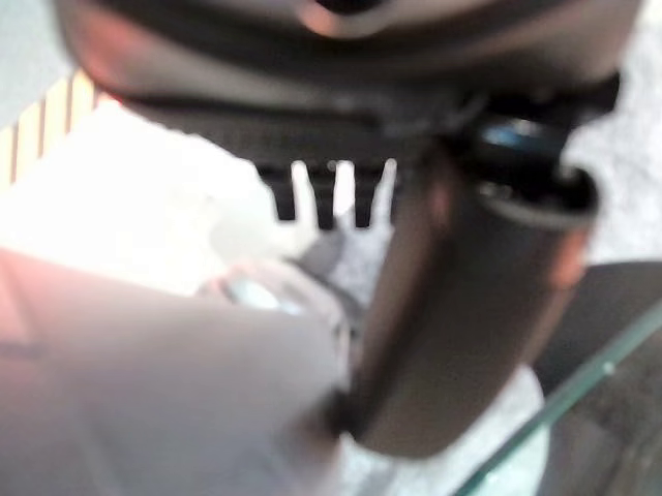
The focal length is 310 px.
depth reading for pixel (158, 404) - 8.6 centimeters
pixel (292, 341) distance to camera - 14.4 centimeters
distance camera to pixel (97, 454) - 6.9 centimeters
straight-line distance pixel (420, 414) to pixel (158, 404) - 7.2 centimeters
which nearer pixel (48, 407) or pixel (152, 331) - pixel (48, 407)
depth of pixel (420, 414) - 8.3 centimeters
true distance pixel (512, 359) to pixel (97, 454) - 9.2 centimeters
